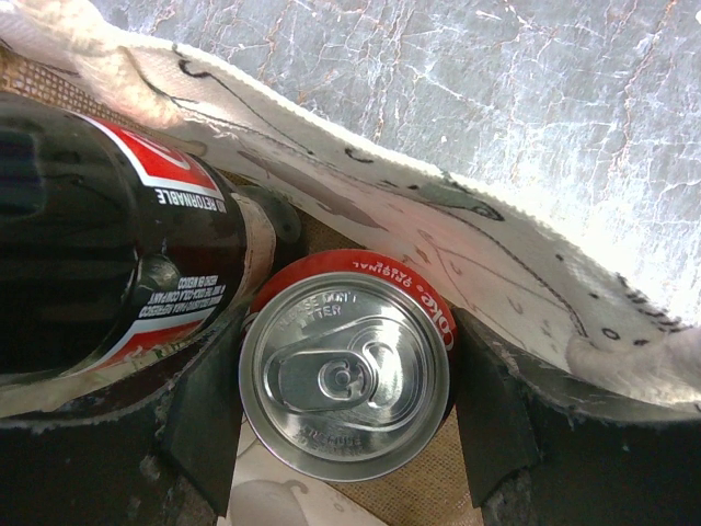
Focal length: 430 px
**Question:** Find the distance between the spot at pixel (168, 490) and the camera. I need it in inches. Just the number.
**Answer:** 3.0

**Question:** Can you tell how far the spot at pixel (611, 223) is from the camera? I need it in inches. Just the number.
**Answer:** 8.3

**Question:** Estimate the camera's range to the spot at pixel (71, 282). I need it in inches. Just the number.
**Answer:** 2.9

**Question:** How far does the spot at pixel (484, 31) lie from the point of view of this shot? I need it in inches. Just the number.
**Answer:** 8.4

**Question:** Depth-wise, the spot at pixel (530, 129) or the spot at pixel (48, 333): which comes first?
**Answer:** spot at pixel (48, 333)

